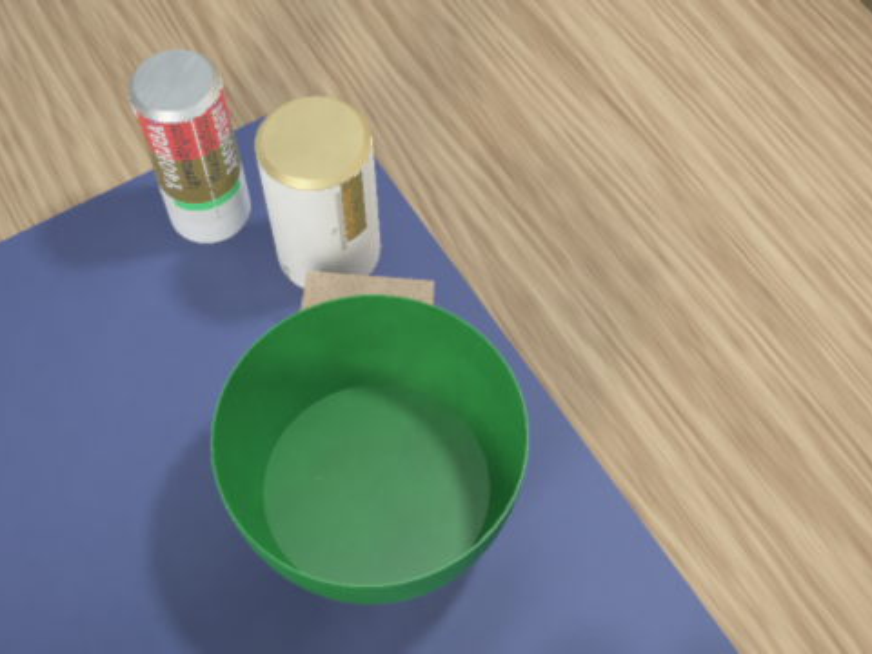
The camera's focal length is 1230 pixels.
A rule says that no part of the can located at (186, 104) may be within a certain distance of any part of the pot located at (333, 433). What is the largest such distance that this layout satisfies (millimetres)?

115

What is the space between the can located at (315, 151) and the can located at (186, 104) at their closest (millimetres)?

26

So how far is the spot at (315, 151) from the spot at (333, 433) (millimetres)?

168

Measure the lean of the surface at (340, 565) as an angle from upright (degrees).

90

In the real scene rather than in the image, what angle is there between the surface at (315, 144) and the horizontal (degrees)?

0

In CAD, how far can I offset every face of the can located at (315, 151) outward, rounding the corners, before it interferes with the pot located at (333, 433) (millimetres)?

50

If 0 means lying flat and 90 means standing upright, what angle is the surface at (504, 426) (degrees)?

77

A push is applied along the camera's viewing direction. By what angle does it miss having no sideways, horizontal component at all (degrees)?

29

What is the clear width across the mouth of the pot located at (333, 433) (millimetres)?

165

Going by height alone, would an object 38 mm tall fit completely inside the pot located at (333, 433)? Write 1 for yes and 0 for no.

1

